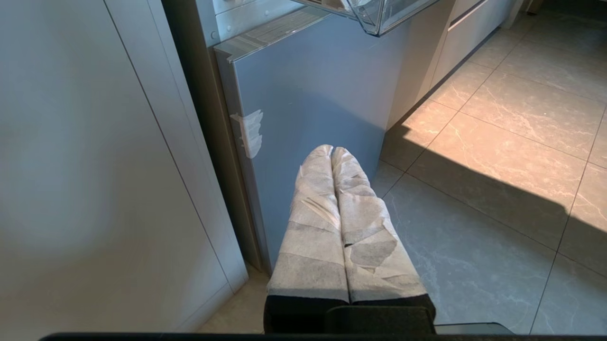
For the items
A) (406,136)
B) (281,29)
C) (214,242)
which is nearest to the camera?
(281,29)

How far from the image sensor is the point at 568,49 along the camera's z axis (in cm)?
209.0

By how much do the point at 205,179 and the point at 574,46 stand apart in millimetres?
2723

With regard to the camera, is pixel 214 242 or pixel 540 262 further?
pixel 540 262

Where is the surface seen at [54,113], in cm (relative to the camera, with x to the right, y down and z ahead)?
(-28.6, -7.0, 35.9)

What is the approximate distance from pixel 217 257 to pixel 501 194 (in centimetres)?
114.8

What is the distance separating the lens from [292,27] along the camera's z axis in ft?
1.66

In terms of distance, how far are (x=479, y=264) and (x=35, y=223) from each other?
1.19 meters

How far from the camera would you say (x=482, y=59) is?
2009mm

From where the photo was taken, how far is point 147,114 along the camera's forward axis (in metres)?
0.45

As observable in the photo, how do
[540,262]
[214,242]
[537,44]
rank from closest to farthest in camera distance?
[214,242] → [540,262] → [537,44]

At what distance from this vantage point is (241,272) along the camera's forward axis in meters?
0.95

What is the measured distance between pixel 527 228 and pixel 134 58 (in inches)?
53.19

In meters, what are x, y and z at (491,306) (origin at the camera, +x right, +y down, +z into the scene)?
(0.597, 0.417, 0.970)

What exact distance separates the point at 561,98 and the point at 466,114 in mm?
599

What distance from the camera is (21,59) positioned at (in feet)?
1.03

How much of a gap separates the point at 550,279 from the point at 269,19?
3.894ft

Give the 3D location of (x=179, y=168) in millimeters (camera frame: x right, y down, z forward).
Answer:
(-215, -10, 544)

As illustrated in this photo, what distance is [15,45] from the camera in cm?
30.6

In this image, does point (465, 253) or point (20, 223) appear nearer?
point (20, 223)

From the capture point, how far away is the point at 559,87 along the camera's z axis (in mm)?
1792

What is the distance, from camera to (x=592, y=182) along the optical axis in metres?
1.31

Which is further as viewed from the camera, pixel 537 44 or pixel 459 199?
pixel 537 44
